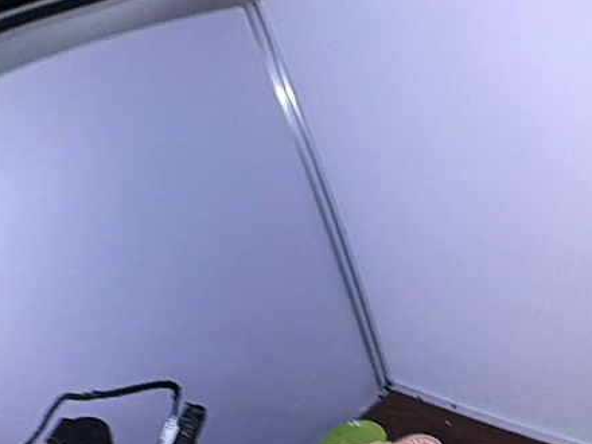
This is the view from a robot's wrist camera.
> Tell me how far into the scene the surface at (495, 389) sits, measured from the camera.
79.9 cm
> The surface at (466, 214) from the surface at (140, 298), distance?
57.9 cm
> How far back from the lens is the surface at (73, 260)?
70.2 cm
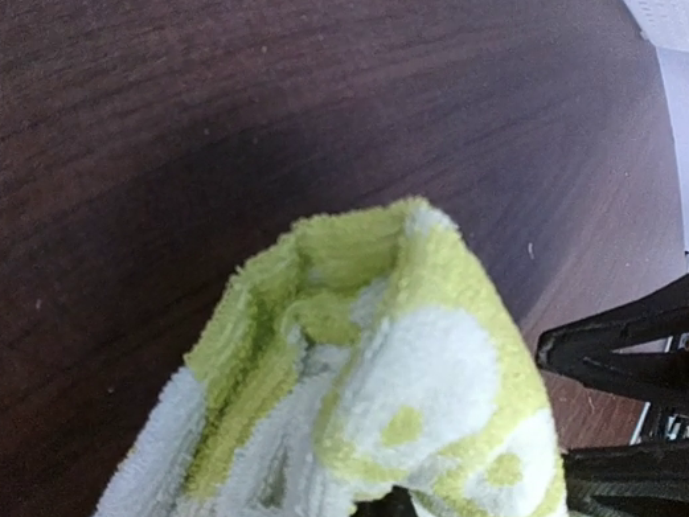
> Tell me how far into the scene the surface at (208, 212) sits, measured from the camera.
8.2 cm
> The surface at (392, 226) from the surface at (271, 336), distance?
2.9 cm
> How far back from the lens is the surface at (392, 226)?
6.2 cm
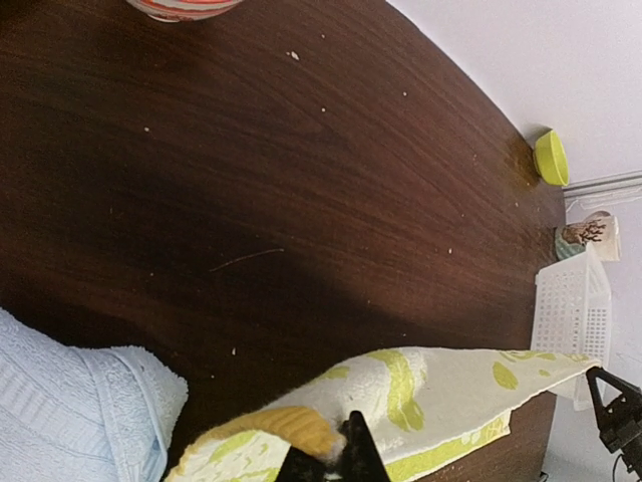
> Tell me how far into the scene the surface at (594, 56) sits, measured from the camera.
34.5 cm
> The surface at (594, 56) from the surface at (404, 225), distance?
43.0 cm
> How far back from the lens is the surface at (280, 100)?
24.2 cm
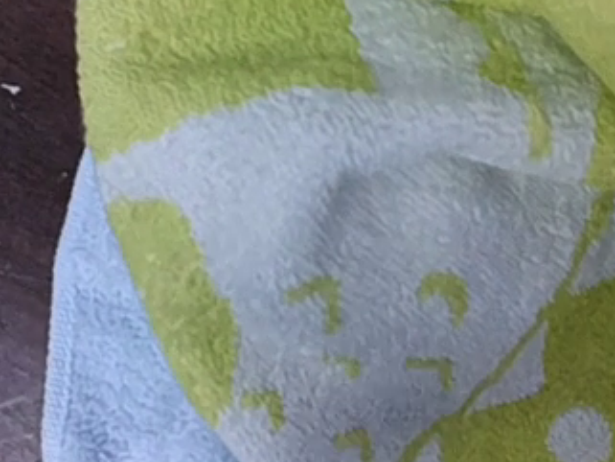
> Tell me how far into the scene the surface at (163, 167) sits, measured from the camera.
10.2 cm
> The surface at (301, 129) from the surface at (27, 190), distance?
8.5 cm
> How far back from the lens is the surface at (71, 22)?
14.8 cm
